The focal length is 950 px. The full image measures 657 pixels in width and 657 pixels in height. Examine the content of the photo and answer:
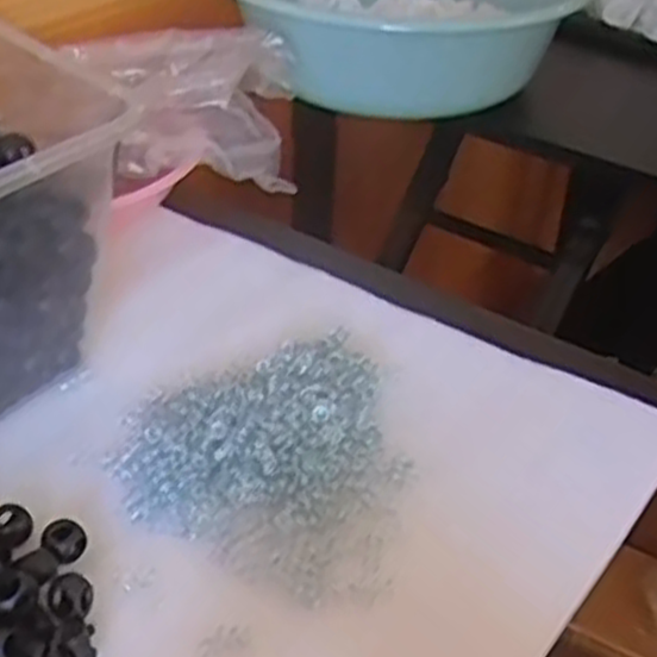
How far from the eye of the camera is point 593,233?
85.2 centimetres

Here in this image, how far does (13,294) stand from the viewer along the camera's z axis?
402 millimetres

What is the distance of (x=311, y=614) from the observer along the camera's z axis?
0.355 meters

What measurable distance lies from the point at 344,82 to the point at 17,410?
40.9 cm

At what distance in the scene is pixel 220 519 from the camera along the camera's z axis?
0.391m

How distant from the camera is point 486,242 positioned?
897 mm

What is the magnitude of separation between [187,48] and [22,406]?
0.950 feet

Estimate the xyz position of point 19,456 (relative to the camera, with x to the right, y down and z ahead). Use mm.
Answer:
(-137, 57, 416)

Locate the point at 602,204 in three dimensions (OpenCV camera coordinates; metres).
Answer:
(0.231, -0.105, 0.809)

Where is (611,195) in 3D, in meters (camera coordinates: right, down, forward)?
(0.233, -0.110, 0.794)

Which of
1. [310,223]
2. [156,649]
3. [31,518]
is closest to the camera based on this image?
[156,649]

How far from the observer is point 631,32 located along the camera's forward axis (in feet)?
2.840

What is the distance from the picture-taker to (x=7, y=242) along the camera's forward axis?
15.14 inches

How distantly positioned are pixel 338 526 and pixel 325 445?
3.8 cm

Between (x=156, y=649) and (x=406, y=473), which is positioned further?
(x=406, y=473)

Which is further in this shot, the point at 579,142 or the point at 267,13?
the point at 579,142

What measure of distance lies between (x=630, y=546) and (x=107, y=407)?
51.7 cm

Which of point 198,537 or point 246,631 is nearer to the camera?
point 246,631

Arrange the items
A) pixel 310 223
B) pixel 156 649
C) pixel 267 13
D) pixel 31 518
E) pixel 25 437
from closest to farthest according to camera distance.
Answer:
pixel 156 649 < pixel 31 518 < pixel 25 437 < pixel 267 13 < pixel 310 223

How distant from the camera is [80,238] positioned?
0.424 metres

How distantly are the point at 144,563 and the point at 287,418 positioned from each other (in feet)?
0.284

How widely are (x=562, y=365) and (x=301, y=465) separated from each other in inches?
5.74

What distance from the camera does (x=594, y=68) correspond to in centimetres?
92.3
